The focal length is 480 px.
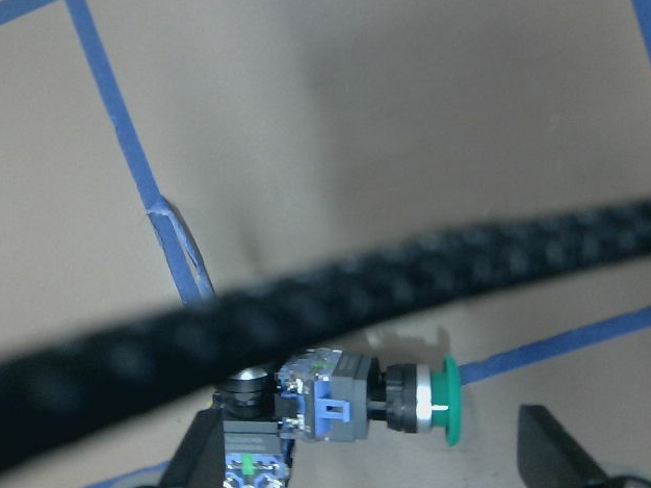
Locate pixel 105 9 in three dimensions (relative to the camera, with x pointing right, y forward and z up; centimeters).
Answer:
(-10.4, 22.9, 11.1)

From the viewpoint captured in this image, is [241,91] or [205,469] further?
[241,91]

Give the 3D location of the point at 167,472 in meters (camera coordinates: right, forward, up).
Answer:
(-0.037, 0.112, -0.053)

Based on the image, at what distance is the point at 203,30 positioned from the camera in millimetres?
226

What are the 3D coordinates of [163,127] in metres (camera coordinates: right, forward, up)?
(-0.078, 0.233, 0.056)

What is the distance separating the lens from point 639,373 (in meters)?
0.227

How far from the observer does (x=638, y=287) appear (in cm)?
22.3

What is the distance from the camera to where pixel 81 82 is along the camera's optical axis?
0.234m

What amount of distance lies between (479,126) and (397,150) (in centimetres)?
3.9

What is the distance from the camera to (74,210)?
241 millimetres

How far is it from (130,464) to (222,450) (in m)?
0.144

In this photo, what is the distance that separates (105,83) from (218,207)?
0.263 ft

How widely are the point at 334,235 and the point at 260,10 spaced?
0.359 feet

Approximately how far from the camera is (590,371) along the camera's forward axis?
22.9 cm

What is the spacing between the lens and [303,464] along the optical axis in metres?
0.247

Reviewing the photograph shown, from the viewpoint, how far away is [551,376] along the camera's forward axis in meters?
0.231

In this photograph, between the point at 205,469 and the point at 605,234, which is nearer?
the point at 205,469

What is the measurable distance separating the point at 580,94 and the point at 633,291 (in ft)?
0.310

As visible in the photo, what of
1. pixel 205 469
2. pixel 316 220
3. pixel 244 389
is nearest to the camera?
pixel 205 469

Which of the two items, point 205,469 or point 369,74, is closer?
point 205,469

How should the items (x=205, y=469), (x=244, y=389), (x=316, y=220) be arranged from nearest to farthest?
(x=205, y=469)
(x=244, y=389)
(x=316, y=220)

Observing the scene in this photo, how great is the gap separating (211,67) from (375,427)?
19.3 cm

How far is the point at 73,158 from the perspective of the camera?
23.8 centimetres
